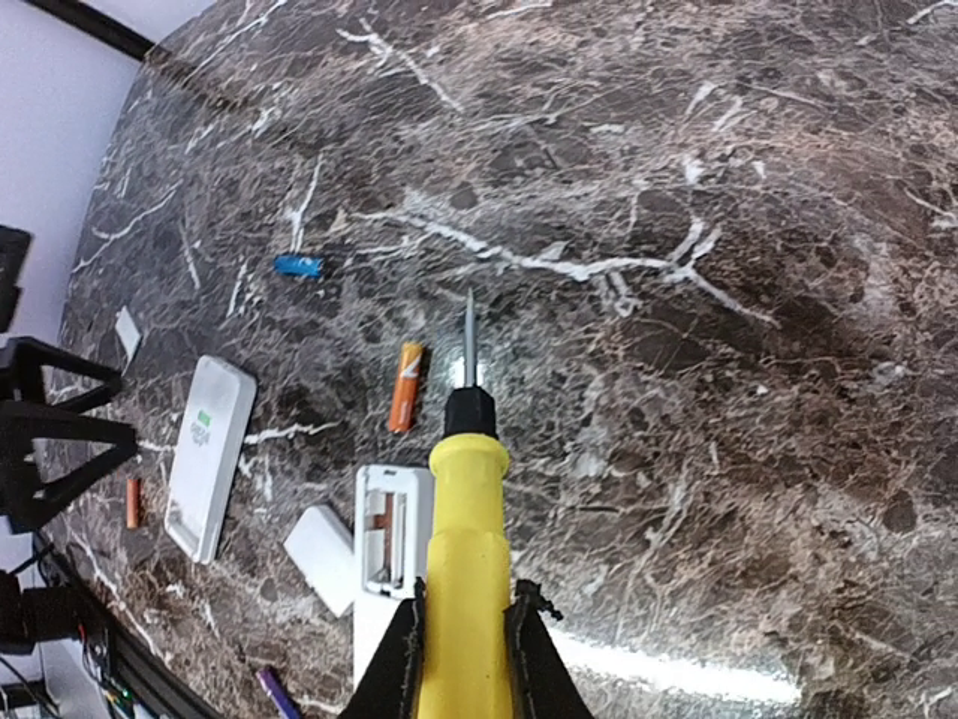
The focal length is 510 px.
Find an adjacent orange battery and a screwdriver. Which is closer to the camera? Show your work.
Adjacent orange battery: pixel (410, 360), depth ≈ 24.4 cm
Screwdriver: pixel (467, 685), depth ≈ 6.5 cm
Depths: 6.5 < 24.4
Closer: screwdriver
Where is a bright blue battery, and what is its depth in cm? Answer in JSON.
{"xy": [297, 265], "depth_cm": 29.1}
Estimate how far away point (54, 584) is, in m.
0.440
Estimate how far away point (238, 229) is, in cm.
34.4
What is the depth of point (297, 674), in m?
0.262
